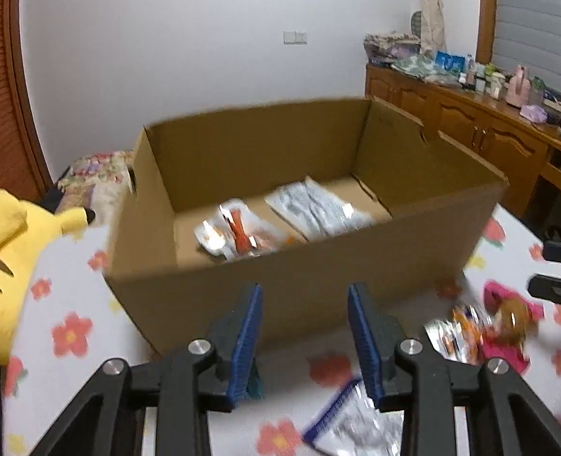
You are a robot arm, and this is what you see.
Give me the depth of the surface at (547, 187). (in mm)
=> 967
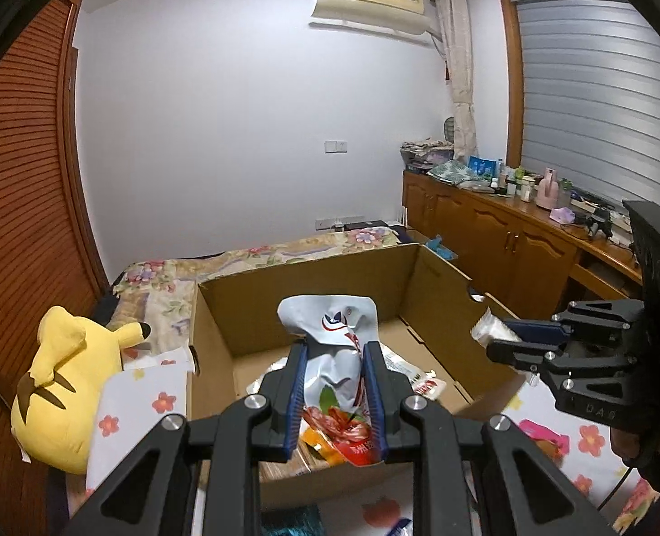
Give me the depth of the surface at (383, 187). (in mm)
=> 2214
